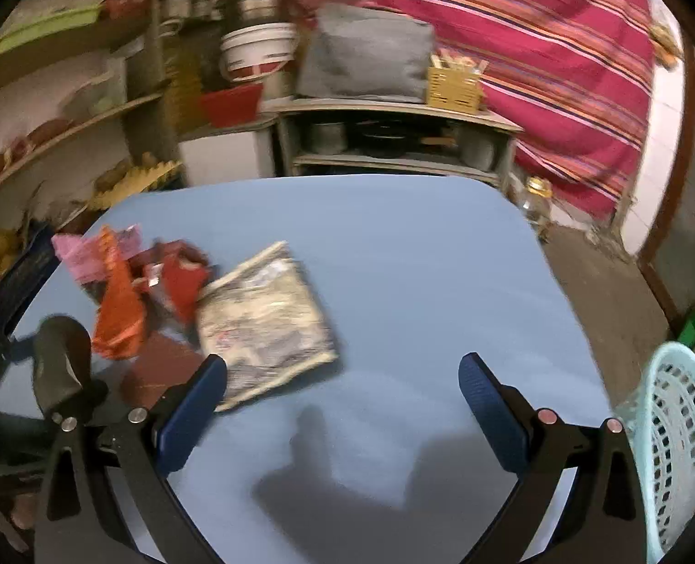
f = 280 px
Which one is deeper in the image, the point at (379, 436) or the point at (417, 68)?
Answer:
the point at (417, 68)
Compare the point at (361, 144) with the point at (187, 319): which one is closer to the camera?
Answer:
the point at (187, 319)
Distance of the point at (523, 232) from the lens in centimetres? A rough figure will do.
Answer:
roughly 30 centimetres
